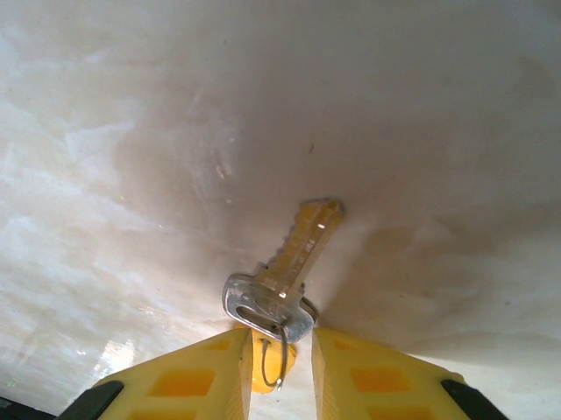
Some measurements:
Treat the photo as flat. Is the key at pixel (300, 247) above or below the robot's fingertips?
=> The key at pixel (300, 247) appears above the robot's fingertips in the photo.
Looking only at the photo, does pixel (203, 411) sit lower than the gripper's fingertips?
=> Yes.
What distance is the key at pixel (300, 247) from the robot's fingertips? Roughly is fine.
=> The key at pixel (300, 247) is 3 centimeters away.
